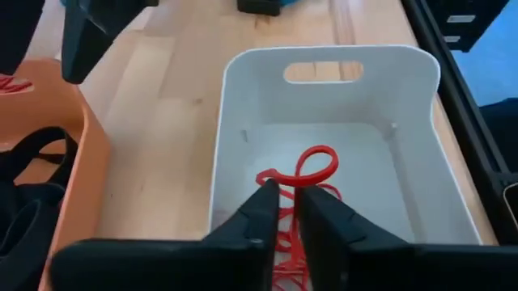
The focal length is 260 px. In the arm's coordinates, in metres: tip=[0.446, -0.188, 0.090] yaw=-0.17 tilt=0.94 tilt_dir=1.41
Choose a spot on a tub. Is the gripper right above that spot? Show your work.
Tub: pixel (244, 105)
Where the gripper would land: (279, 245)
Offset right in the image ≈ -0.024 m
Offset up in the image ≈ 0.092 m
Image right, in the arm's axes = (cos(yaw), sin(yaw)) = (cos(-0.17), sin(-0.17)) = (0.986, -0.169)
Image up, in the arm's axes = (-sin(yaw), cos(yaw)) = (0.169, 0.986)
Move = offset right · image right + offset up · image up = -0.024 · (0.986, -0.169) + 0.092 · (0.169, 0.986) = (-0.008, 0.095) m
New position = tip + move = (0.446, -0.188) + (-0.008, 0.095) = (0.438, -0.093) m
Distance to move = √((-0.008)² + 0.095²) = 0.095 m
Lined up (within 0.02 m)? 0.095 ≥ 0.02, so no
